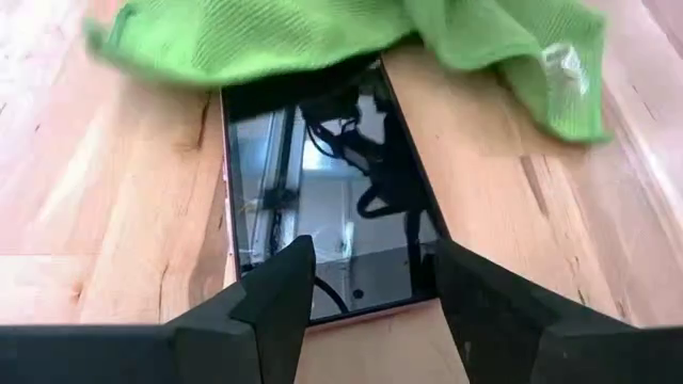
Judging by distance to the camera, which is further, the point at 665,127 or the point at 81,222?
the point at 665,127

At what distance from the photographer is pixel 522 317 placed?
0.063m

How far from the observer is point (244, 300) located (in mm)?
66

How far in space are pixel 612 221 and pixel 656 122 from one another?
0.207 feet

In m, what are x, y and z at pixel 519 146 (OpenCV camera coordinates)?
(0.077, -0.021, 0.151)

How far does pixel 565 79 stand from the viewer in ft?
0.493

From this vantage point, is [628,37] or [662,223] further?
[628,37]

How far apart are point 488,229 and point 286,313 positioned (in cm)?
8.8

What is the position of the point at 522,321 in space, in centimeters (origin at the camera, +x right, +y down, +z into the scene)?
(3.3, 2.3, 6.3)

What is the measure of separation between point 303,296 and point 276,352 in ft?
0.075

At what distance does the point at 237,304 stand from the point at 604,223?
0.140 m

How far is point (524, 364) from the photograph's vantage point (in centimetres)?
6.3

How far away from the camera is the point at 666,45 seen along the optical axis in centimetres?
18.2

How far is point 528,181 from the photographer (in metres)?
0.142

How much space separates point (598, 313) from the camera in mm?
62

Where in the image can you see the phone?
(321, 203)

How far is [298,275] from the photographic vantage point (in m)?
0.084

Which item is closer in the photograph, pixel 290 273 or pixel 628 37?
pixel 290 273
